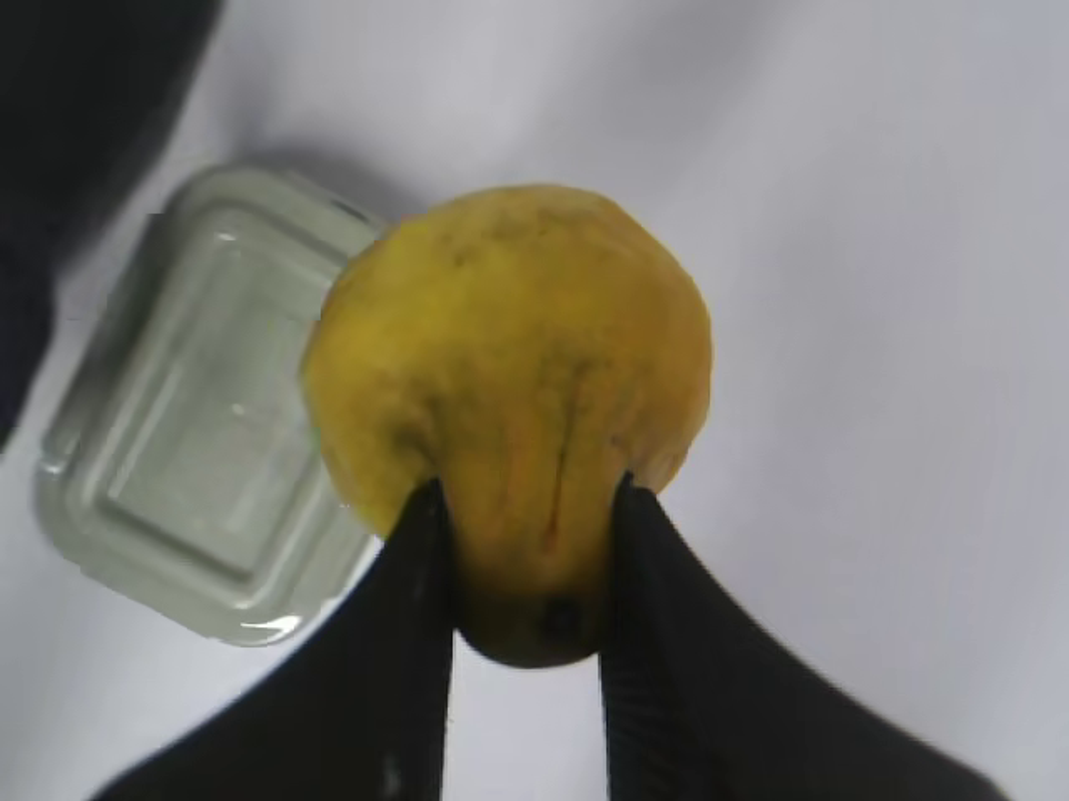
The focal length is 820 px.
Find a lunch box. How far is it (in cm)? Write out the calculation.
Pixel: (192, 476)
Opposite edges: (152, 608), (344, 200)
Size in pixels = √((344 − 152)² + (608 − 200)²) = 451 px
True size ≈ 14.7 cm
Depth = focal length × true size / size in pixels = 820 × 14.7 / 451 = 26.7 cm
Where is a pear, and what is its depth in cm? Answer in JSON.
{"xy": [510, 409], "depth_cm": 11.0}
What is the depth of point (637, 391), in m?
0.117
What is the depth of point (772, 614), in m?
0.332
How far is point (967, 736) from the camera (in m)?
0.334
